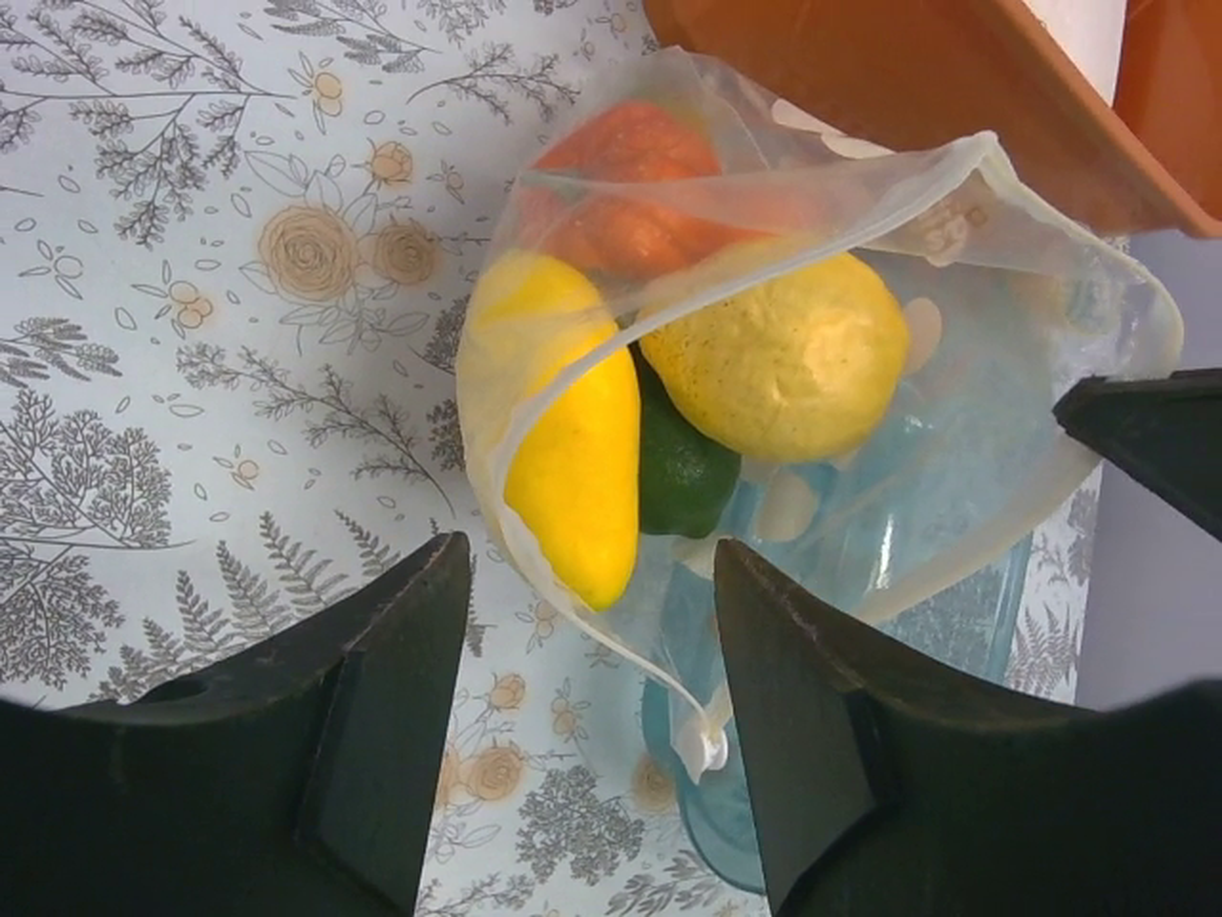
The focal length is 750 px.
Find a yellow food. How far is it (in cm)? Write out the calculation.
Pixel: (783, 371)
Opposite edges: (685, 417), (905, 324)
Size in pixels = √((905 − 685)² + (417 − 324)²) = 239 px
Physical size ≈ 7.3 cm
Distance = focal length × physical size / size in pixels = 750 × 7.3 / 239 = 22.9 cm
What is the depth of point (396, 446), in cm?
33.3
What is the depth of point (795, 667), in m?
0.091
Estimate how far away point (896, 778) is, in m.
0.061
